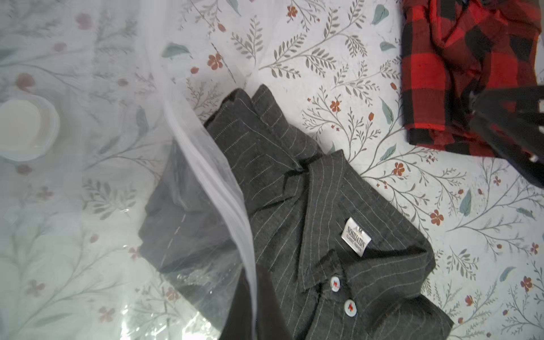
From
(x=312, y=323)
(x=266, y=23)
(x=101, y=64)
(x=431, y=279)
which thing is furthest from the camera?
(x=431, y=279)

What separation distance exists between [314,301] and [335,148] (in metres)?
0.144

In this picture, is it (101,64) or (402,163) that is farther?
(402,163)

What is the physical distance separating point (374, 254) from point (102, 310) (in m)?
0.268

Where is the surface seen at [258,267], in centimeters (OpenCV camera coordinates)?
(0.0, 3.9, 8.0)

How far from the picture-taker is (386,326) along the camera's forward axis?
0.180m

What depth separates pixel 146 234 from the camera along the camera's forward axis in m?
0.174

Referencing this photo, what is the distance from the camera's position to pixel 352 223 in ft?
0.672

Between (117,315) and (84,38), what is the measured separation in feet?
0.808

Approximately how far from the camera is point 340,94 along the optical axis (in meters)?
0.217

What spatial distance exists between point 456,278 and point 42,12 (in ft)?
1.736

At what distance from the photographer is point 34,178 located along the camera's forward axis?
0.170 m

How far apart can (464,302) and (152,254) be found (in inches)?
14.56

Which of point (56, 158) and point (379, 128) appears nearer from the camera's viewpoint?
point (56, 158)

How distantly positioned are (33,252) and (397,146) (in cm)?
37.8

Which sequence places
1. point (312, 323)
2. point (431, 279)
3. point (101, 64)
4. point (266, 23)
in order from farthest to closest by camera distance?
point (431, 279)
point (266, 23)
point (101, 64)
point (312, 323)

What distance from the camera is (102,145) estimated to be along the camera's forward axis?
17.9cm

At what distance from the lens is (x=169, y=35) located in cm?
19.4

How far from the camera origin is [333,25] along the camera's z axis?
0.221 meters

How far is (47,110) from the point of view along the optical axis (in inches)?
6.87

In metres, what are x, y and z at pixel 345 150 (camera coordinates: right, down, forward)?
(0.098, -0.019, 0.214)

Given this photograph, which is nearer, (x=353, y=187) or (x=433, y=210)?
(x=353, y=187)

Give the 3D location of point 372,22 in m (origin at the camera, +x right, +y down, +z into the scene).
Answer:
(0.138, -0.165, 0.228)
